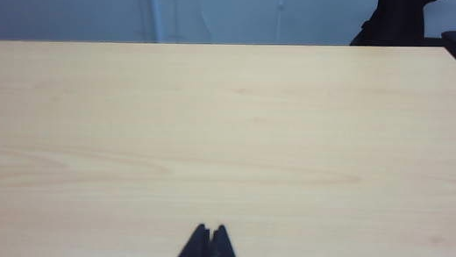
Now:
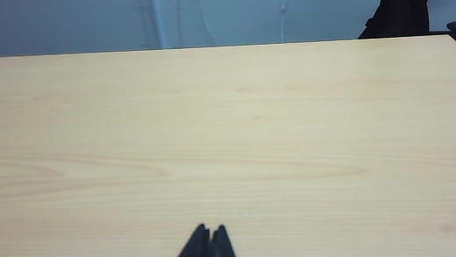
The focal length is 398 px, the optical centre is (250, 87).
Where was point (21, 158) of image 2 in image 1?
[22, 147]
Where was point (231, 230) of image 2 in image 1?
[231, 231]
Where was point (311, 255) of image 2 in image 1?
out of view
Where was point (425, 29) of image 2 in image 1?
[420, 36]
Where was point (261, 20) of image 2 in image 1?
[259, 15]
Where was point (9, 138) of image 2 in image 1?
[9, 125]
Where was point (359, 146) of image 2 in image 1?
[354, 155]
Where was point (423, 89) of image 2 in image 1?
[418, 101]
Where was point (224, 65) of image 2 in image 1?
[224, 63]
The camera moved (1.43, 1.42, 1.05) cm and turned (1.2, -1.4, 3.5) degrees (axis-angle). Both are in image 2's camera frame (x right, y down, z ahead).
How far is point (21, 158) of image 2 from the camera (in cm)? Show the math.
Same point in image 1: (22, 147)
Lens distortion: small
Corrected for the turn = (22, 147) rotated by (-1.2, 1.4, -3.5) degrees = (38, 168)
Shift in x = 38 - 21 = 17 px
Pixels from centre = 38 - 250 = -212 px
Depth = (focal length * move right - pixels from centre * move ahead) / shift = (398 * 1.43 - (-212) * 1.05) / 17 = (569.14 - (-222.6)) / 17 = 791.74 / 17 = 46.6 cm
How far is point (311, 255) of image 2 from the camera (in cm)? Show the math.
Same point in image 1: out of view, so can't triangulate
Estimated depth ≈ 30.4 cm
